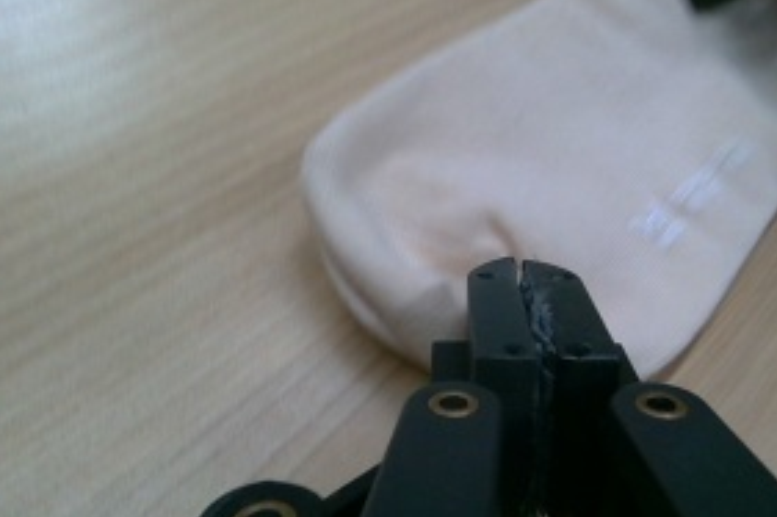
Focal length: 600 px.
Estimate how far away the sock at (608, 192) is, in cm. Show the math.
Actual size ≈ 8.4 cm
Edge pixels: (474, 36), (710, 311)
Apparent size = √((710 - 474)² + (311 - 36)²) = 362 px
Depth = focal length × actual size / apparent size = 600 × 8.4 / 362 = 13.9 cm
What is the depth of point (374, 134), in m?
0.115
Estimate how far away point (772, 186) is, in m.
0.161
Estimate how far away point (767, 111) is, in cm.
17.4
